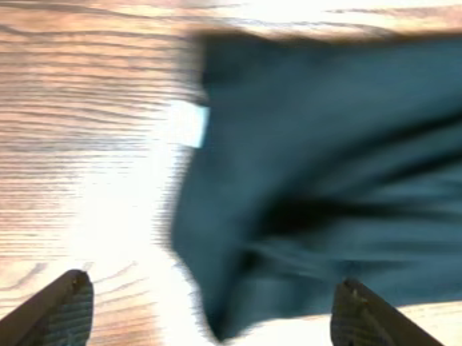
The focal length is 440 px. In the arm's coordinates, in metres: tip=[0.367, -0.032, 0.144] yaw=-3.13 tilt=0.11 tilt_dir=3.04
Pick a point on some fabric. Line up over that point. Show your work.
Fabric: pixel (417, 164)
Where the gripper would land: (182, 75)
Offset right in the image ≈ 0.145 m
Offset up in the image ≈ -0.062 m
Image right, in the arm's axes = (cos(yaw), sin(yaw)) = (cos(-3.13), sin(-3.13)) = (-1.000, -0.012)
Image up, in the arm's axes = (-sin(yaw), cos(yaw)) = (0.012, -1.000)
Move = offset right · image right + offset up · image up = 0.145 · (-1.000, -0.012) + (-0.062) · (0.012, -1.000) = (-0.146, 0.060) m
Goal = tip + move = (0.367, -0.032) + (-0.146, 0.060) = (0.221, 0.028) m
Length of the move = √((-0.146)² + 0.060²) = 0.158 m
Lined up to begin with (within 0.02 m)? 0.158 ≥ 0.02, so no
